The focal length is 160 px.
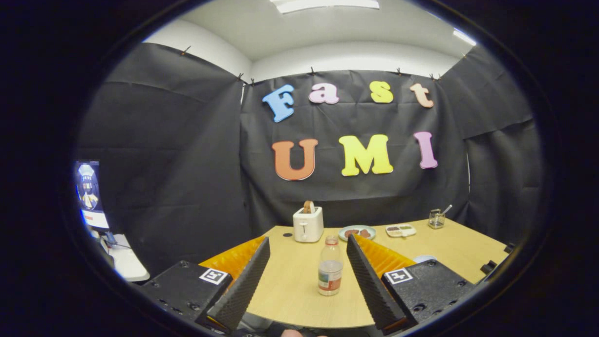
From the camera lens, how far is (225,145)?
1075 millimetres

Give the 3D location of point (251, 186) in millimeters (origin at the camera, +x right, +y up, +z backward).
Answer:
(-361, -153, -1154)

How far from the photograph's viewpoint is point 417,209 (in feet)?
2.770

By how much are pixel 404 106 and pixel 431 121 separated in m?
0.268

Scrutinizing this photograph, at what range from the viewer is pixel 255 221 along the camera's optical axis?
1.107 metres

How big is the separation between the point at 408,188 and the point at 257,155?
1101 millimetres

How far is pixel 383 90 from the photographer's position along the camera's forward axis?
1.054 metres

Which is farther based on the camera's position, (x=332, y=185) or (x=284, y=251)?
(x=332, y=185)

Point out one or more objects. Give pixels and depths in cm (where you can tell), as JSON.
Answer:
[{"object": "glass holder", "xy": [436, 219]}, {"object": "small clear plastic bottle", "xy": [330, 268]}, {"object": "white toaster", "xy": [308, 224], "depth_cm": 70.2}, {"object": "small white tray", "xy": [400, 230], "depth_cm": 64.8}, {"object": "monitor", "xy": [89, 192]}, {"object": "wooden table", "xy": [289, 293], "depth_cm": 32.6}]

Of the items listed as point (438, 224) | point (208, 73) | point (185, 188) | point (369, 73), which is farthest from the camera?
point (369, 73)

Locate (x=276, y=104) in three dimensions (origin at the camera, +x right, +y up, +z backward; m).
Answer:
(-0.196, 0.615, -1.242)

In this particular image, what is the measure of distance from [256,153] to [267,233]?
0.656 metres

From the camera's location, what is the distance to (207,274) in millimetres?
62

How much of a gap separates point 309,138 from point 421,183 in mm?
881

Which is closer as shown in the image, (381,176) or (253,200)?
(381,176)

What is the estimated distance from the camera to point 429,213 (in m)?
0.813

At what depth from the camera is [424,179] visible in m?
0.864

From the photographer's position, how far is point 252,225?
110.8 cm
